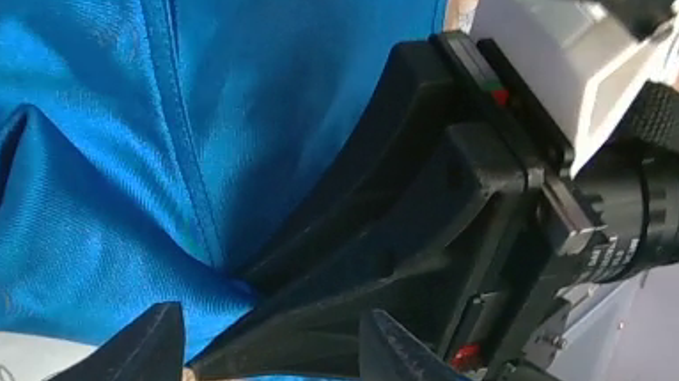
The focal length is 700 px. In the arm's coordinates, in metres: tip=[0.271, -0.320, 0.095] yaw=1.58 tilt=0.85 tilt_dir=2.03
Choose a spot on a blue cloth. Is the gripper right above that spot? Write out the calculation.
Blue cloth: at (160, 71)
Where the gripper would land: (110, 225)
Gap right in the image ≈ 0.028 m
Gap up in the image ≈ 0.033 m
Image right, in the arm's axes = (cos(yaw), sin(yaw)) = (cos(1.58), sin(1.58)) = (-0.009, 1.000)
Image up, in the arm's axes = (-sin(yaw), cos(yaw)) = (-1.000, -0.009)
Move = gap right · image right + gap up · image up = 0.028 · (-0.009, 1.000) + 0.033 · (-1.000, -0.009) = (-0.033, 0.028) m
Goal = tip + move = (0.271, -0.320) + (-0.033, 0.028) = (0.238, -0.292) m
Length of the move = √((-0.033)² + 0.028²) = 0.043 m
Lined up (within 0.02 m)? 0.043 ≥ 0.02, so no
